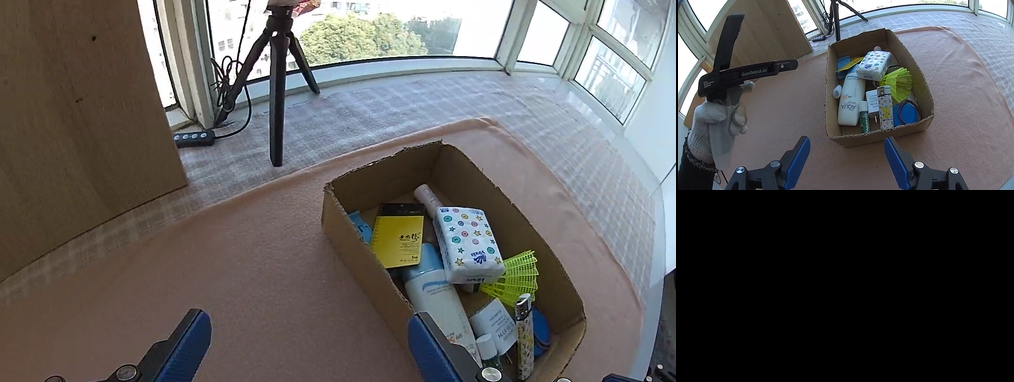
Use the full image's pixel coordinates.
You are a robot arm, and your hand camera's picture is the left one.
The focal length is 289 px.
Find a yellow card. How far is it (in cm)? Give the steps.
Position in the image: (400, 237)
Opposite edges: (372, 233), (422, 239)
Size in the image = √((422 - 372)² + (239 - 233)²) = 50 px
Physical size ≈ 4.9 cm
Depth = focal length · physical size / size in the image = 289 · 4.9 / 50 = 28.3 cm
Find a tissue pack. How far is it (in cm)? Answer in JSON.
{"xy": [468, 243], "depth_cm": 22.7}
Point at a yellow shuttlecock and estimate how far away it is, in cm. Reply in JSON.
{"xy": [514, 274], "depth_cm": 21.8}
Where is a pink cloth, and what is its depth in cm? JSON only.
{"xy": [260, 289], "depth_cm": 26.1}
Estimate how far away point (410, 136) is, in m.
0.397
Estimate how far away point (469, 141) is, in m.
0.406
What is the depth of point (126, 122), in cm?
24.4
